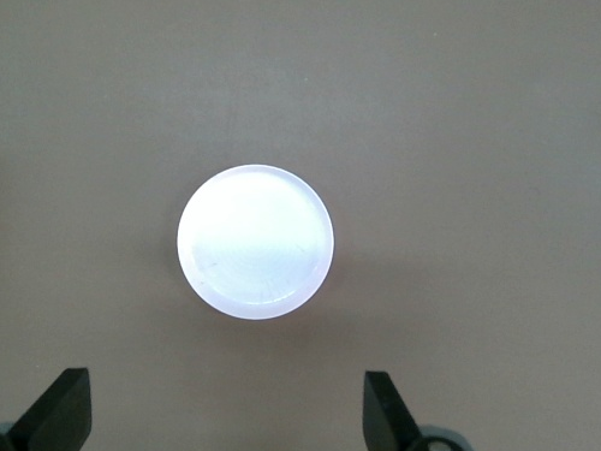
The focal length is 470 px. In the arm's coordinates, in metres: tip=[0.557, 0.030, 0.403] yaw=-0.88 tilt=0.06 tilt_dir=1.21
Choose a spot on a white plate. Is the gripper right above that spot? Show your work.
White plate: at (255, 238)
Going straight down, the gripper lands at: (260, 241)
Error right in the image ≈ -0.007 m
Error up in the image ≈ 0.003 m
Image right, in the arm's axes = (cos(yaw), sin(yaw)) = (cos(-0.88), sin(-0.88)) = (0.637, -0.771)
Image up, in the arm's axes = (-sin(yaw), cos(yaw)) = (0.771, 0.637)
Move = error right * image right + error up * image up = -0.007 * (0.637, -0.771) + 0.003 * (0.771, 0.637) = (-0.002, 0.007) m
Goal = tip + move = (0.557, 0.030) + (-0.002, 0.007) = (0.555, 0.037) m
Distance to move = sqrt((-0.002)^2 + 0.007^2) = 0.007 m
Lined up (within 0.02 m)? 0.007 < 0.02, so yes
